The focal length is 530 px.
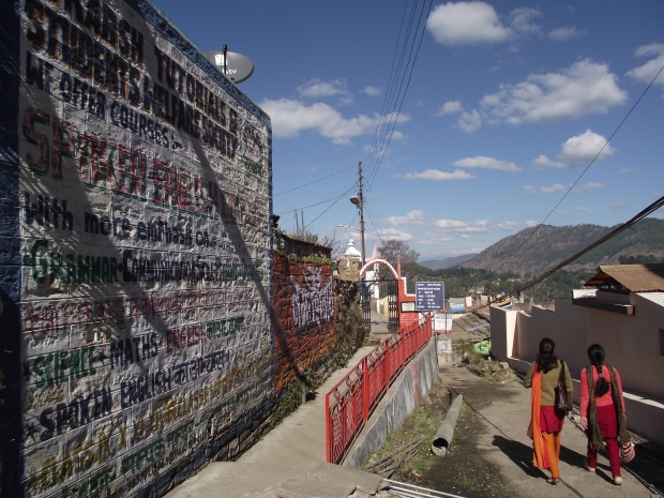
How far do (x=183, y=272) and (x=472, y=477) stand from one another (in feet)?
14.7

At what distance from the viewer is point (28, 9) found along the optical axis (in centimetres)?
317

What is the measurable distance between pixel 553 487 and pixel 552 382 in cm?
118

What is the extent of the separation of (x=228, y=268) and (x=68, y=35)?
2922 mm

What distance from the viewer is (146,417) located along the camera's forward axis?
416 cm

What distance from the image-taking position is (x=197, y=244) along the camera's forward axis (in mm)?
5133

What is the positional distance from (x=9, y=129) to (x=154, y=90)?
5.48 ft

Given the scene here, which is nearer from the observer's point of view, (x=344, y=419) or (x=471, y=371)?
(x=344, y=419)

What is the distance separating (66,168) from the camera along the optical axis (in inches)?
135

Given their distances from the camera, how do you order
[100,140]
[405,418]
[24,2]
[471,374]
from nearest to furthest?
[24,2], [100,140], [405,418], [471,374]

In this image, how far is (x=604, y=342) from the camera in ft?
36.8

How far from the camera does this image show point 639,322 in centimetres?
947

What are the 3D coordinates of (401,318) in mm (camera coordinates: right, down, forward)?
(2808, 2829, 21672)

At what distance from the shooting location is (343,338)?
12062mm

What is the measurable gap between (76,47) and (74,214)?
1121mm

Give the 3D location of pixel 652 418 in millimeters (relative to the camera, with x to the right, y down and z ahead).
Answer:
(4874, 2571, 8102)

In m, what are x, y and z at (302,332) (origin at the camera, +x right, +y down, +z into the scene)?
(-0.48, 1.36, 8.70)

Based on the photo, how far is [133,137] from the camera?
4.17 m

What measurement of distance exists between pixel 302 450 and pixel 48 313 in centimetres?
377

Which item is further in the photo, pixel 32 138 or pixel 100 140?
pixel 100 140

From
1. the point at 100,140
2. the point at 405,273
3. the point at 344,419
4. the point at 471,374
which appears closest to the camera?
the point at 100,140

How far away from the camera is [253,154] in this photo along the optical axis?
6.79 m

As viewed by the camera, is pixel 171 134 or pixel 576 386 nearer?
pixel 171 134
